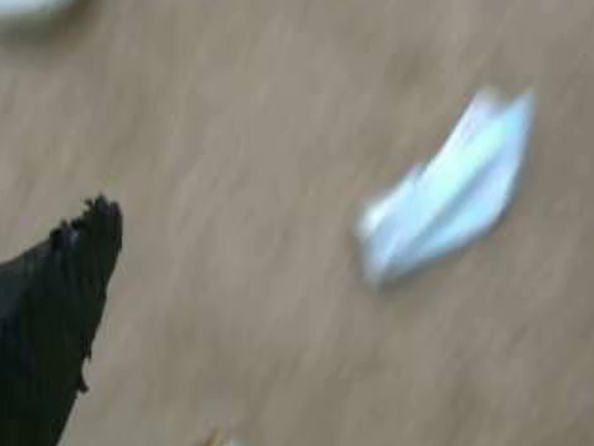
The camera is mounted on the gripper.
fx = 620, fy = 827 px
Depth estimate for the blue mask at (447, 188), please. Approx. 410 mm
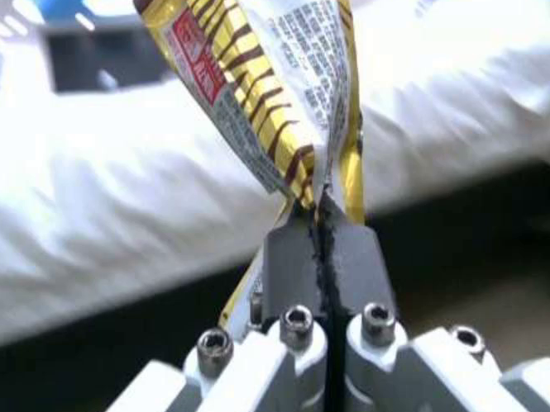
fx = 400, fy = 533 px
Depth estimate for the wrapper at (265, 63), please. Approx. 129 mm
